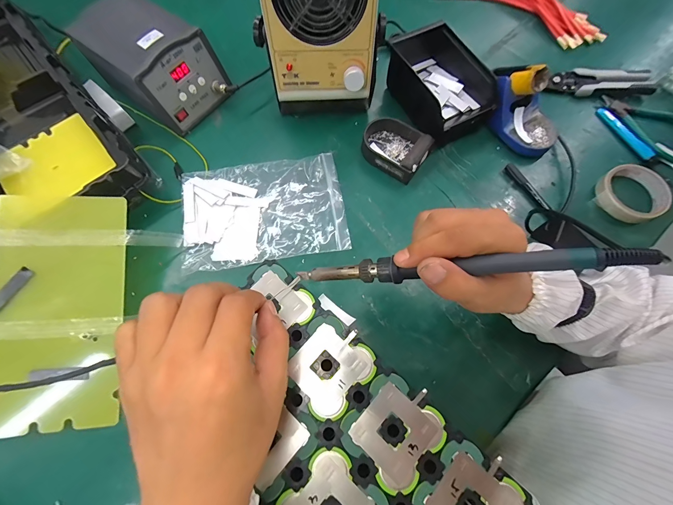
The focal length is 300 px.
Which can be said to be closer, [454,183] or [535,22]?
[454,183]

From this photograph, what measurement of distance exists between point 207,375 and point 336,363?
0.394ft

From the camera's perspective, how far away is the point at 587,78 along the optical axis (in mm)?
517

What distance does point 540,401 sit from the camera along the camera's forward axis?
31.3 centimetres

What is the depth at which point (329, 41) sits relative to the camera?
0.395 meters

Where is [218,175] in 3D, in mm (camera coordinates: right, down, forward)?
(-182, -119, 462)

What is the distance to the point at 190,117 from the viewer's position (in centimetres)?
48.8

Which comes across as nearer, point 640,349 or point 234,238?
point 640,349

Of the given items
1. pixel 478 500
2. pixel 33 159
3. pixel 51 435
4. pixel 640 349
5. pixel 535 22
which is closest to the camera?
pixel 478 500

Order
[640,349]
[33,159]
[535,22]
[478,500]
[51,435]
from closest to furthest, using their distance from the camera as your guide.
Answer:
1. [478,500]
2. [640,349]
3. [51,435]
4. [33,159]
5. [535,22]

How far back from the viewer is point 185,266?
41.6cm

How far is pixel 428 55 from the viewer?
50.9 centimetres

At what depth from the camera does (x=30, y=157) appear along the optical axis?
419mm

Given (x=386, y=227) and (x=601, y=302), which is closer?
(x=601, y=302)

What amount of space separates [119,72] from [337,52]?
313 millimetres

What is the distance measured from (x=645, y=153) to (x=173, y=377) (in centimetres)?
69.2

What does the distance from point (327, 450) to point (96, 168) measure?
465 mm

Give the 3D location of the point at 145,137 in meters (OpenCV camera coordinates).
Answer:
(-0.318, -0.191, 0.499)

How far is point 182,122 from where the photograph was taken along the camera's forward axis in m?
0.482

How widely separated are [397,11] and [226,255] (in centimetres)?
56.3

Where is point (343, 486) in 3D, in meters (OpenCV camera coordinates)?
(0.005, 0.170, 0.217)

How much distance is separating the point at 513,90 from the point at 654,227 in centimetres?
28.7

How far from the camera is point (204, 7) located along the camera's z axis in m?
0.592
